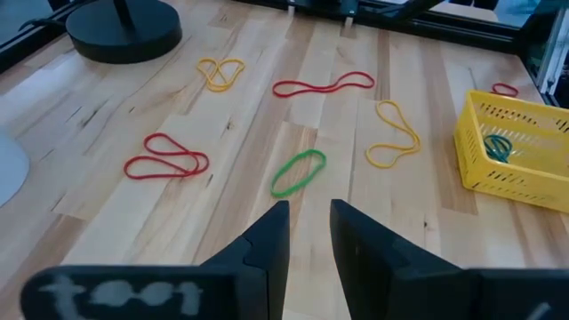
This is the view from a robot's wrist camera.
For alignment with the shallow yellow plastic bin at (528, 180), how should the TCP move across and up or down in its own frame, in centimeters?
21.7 cm right; 5.1 cm down
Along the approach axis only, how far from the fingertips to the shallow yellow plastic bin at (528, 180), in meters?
0.150 m
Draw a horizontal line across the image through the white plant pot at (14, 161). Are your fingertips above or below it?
below
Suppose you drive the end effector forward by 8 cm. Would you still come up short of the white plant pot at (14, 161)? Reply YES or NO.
YES
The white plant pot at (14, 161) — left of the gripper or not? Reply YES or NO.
YES
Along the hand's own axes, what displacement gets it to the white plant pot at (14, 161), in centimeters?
25.9 cm left; 3.2 cm down; 14.8 cm forward
